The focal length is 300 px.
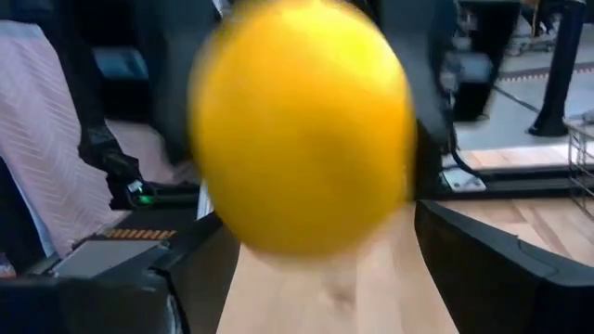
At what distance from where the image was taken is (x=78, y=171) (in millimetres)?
1991

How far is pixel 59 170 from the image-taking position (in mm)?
1878

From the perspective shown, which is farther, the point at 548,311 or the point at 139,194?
the point at 139,194

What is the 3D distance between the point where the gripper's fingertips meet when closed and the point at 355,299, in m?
0.281

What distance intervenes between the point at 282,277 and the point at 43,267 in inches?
81.57

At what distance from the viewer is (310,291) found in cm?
36.9

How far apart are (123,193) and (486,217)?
2.155 ft

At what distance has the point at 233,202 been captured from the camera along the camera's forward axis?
2.86 inches

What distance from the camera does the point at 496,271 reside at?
0.222 ft

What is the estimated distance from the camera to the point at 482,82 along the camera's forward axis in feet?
0.474

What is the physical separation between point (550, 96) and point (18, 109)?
374.6 centimetres

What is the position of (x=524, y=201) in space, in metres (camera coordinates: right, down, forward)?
(0.349, 0.054, 0.458)

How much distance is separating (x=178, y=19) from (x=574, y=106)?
3.756 meters

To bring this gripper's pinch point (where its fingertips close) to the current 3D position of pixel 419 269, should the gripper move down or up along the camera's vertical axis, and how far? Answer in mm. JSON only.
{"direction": "down", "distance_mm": 109}

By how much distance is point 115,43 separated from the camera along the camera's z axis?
0.129 meters

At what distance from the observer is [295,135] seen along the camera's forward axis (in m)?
0.065

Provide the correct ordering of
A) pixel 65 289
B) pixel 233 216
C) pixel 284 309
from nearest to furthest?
pixel 65 289 < pixel 233 216 < pixel 284 309

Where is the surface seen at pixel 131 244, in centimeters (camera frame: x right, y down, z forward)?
(-105.0, 49.3, 190.6)

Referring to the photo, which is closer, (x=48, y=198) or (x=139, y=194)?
(x=139, y=194)

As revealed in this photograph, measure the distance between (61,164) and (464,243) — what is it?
93.25 inches

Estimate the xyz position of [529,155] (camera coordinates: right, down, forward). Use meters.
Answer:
(0.437, -0.021, 0.562)

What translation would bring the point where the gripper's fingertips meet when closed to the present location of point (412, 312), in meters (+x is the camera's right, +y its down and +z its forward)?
(0.114, 0.137, 0.212)

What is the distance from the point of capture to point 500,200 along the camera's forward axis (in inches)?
18.48

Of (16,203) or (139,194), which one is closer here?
(139,194)

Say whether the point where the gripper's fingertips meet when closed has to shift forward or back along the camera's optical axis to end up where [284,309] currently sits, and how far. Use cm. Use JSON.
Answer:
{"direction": "forward", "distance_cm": 24.2}

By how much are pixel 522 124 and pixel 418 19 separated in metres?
3.444

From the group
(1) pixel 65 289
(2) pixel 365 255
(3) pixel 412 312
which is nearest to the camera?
(1) pixel 65 289
